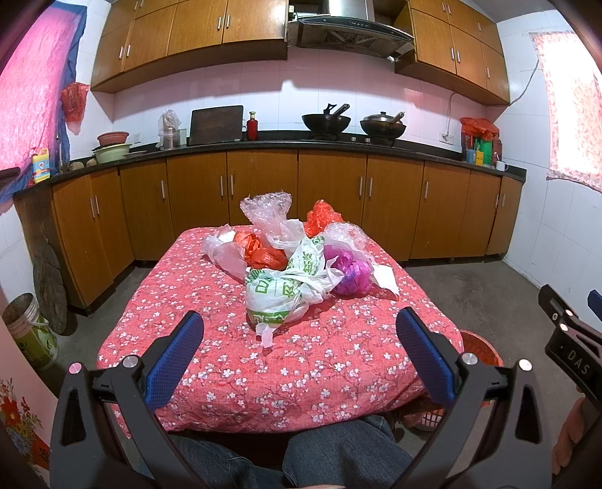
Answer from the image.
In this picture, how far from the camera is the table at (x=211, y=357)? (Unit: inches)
Looks like 9.9 inches.
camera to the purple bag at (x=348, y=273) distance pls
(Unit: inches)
Looks like 14.3 inches.
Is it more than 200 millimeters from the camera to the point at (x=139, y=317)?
Yes.
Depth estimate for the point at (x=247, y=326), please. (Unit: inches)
12.2 inches.
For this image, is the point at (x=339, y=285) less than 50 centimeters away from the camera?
Yes.
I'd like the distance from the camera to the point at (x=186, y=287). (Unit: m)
Depth: 0.388 meters.
